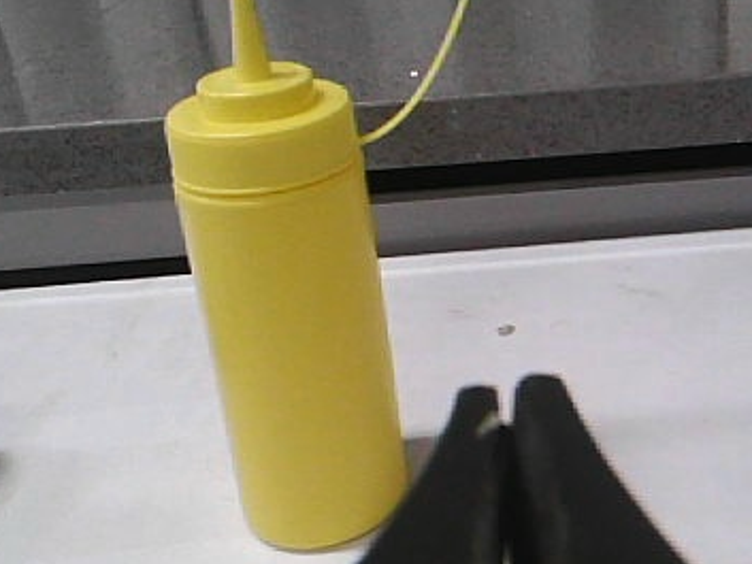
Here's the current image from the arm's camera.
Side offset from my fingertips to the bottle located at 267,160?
7.9 cm left to line up with the bottle located at 267,160.
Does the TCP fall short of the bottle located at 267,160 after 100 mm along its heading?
yep
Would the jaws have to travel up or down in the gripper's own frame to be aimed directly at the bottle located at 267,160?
To aim directly at the bottle located at 267,160, the end effector must shift, in its own frame, down.
